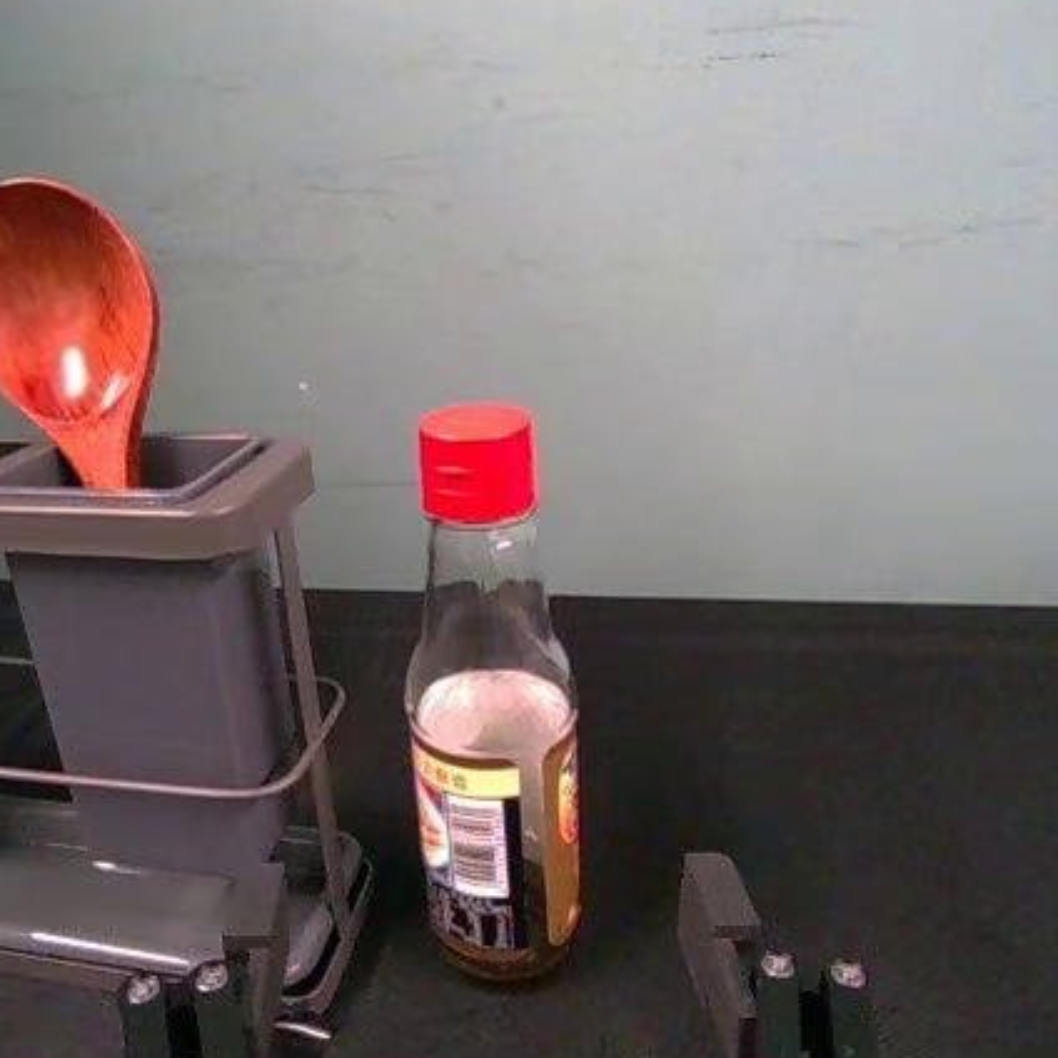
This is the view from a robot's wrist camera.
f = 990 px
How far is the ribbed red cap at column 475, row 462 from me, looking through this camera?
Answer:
23.2 centimetres.
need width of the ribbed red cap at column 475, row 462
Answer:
2.8 centimetres.
